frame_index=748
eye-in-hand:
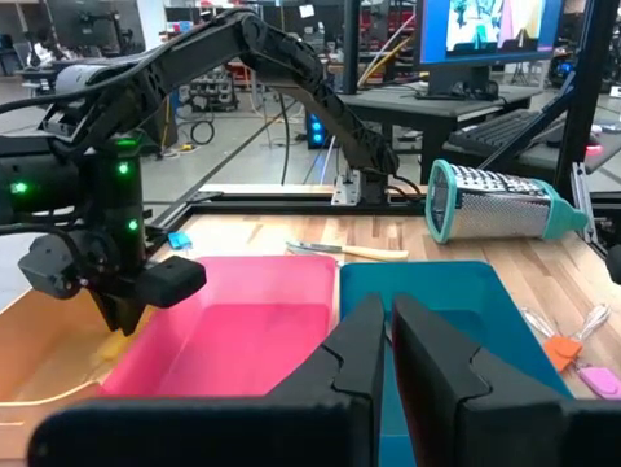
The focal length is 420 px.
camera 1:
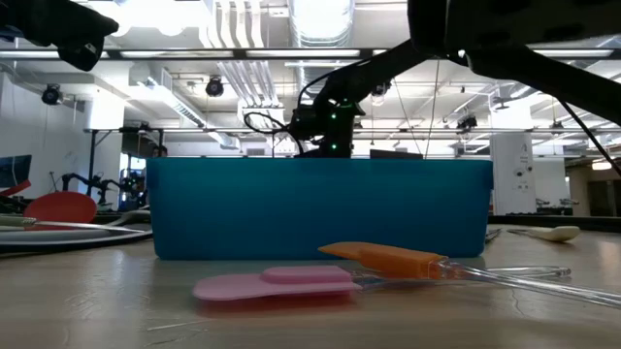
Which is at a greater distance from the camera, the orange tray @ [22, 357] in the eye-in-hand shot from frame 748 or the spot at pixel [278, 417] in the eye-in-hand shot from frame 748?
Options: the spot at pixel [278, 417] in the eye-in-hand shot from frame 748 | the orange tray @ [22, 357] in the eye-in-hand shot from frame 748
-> the orange tray @ [22, 357] in the eye-in-hand shot from frame 748
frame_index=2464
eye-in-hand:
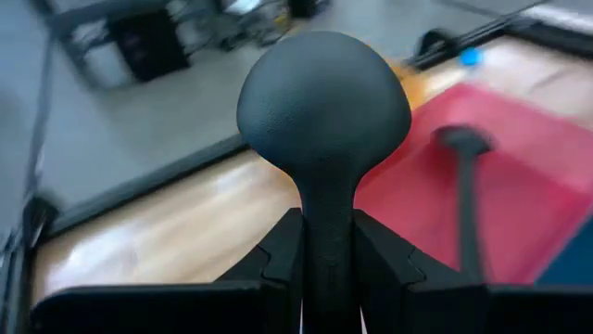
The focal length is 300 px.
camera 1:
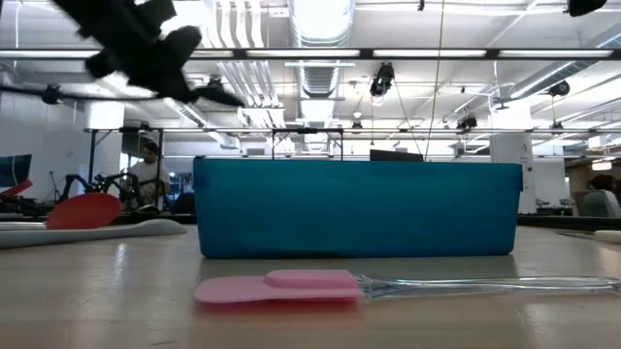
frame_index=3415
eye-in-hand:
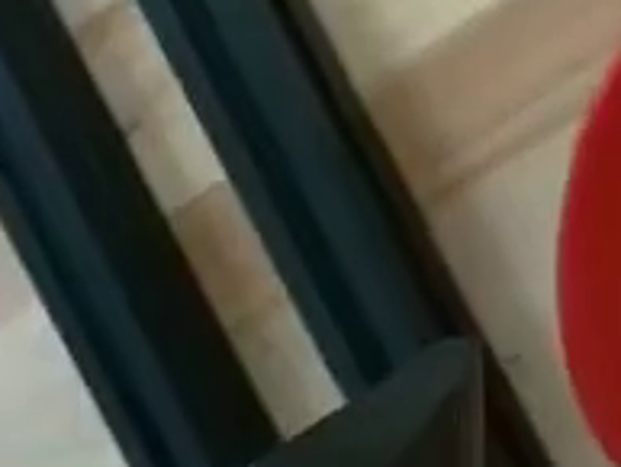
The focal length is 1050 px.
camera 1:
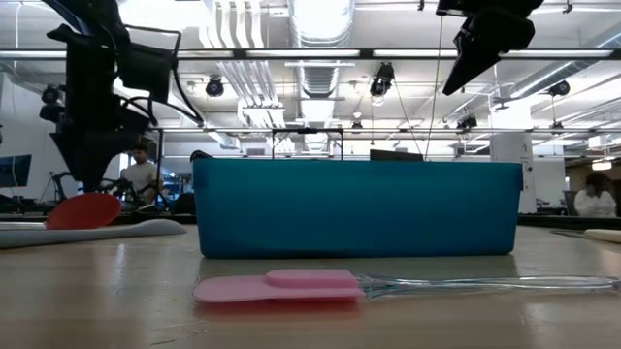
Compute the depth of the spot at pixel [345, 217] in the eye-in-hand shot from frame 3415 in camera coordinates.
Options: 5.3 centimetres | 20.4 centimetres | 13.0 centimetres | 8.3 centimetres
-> 20.4 centimetres
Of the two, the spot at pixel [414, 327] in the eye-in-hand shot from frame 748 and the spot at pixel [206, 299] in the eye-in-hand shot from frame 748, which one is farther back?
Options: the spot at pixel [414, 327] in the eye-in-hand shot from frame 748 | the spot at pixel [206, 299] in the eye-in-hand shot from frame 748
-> the spot at pixel [206, 299] in the eye-in-hand shot from frame 748
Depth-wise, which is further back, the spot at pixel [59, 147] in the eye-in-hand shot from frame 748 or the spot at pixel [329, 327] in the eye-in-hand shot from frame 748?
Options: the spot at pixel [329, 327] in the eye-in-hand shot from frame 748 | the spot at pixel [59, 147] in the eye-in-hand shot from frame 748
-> the spot at pixel [329, 327] in the eye-in-hand shot from frame 748
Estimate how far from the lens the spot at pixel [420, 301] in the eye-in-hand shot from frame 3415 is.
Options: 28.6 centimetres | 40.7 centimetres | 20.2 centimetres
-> 20.2 centimetres
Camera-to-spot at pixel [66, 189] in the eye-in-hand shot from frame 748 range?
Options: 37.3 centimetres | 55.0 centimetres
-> 37.3 centimetres
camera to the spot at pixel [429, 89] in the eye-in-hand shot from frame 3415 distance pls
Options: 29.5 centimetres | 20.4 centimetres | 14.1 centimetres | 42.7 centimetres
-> 20.4 centimetres
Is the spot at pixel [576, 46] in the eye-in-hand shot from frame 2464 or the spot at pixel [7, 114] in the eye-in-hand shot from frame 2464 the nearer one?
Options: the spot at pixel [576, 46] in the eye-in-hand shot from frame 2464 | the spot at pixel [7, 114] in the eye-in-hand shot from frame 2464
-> the spot at pixel [576, 46] in the eye-in-hand shot from frame 2464
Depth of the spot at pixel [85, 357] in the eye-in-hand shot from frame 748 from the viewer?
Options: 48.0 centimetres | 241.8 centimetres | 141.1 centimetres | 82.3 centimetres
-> 48.0 centimetres
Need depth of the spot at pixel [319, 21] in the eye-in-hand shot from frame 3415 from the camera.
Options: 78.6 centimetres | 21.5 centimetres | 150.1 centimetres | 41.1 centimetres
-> 21.5 centimetres
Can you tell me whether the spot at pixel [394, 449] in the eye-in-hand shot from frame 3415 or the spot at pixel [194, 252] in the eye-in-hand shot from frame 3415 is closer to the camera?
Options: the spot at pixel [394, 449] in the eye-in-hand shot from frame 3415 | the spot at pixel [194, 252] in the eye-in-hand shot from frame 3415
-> the spot at pixel [394, 449] in the eye-in-hand shot from frame 3415
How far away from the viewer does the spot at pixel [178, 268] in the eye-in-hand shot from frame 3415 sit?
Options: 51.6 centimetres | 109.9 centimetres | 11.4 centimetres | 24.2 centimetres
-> 24.2 centimetres
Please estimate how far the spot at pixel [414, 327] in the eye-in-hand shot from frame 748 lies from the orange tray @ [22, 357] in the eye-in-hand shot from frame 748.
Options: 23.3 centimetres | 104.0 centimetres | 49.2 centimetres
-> 49.2 centimetres
